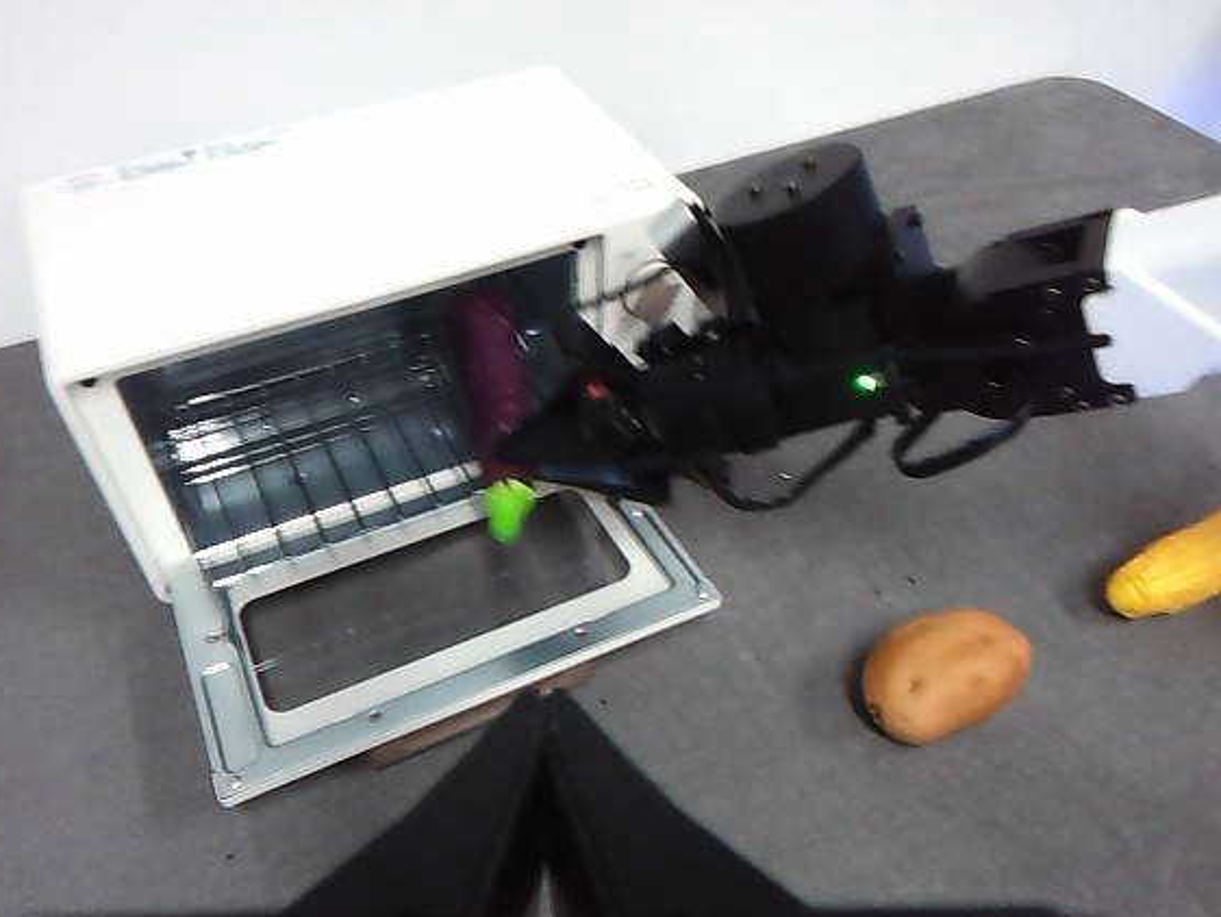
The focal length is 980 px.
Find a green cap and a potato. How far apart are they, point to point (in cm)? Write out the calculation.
Green cap: at (509, 498), depth ≈ 56.0 cm
Potato: at (943, 672), depth ≈ 51.5 cm
Gap in the image plane ≈ 24.6 cm
Depth gap = 56.0 - 51.5 = 4.5 cm
Distance = √(gap in the image plane² + depth gap²) = √(24.6² + 4.5²) = 25.0 cm
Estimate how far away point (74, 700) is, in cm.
59.0
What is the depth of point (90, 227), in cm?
55.7
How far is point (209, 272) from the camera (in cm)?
52.0
